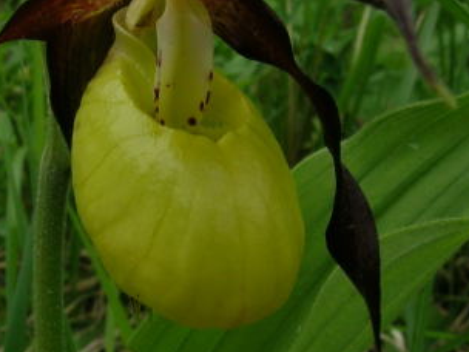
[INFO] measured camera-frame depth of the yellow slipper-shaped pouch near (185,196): 6 inches
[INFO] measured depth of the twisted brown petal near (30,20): 7 inches
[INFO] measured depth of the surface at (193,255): 6 inches
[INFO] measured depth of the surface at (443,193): 7 inches
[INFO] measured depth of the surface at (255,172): 6 inches
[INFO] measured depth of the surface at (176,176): 6 inches
